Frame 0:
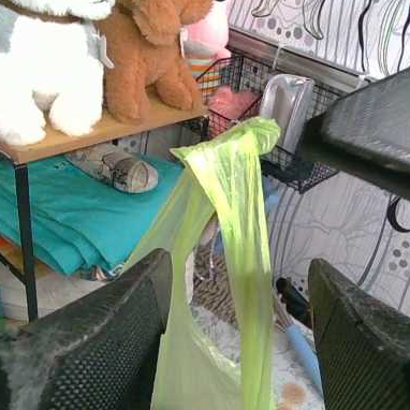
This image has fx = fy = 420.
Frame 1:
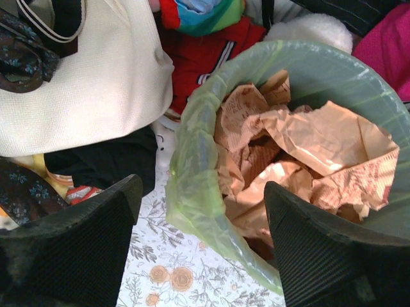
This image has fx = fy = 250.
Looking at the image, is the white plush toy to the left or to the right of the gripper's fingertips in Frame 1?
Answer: right
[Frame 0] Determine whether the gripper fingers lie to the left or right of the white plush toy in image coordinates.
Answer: right
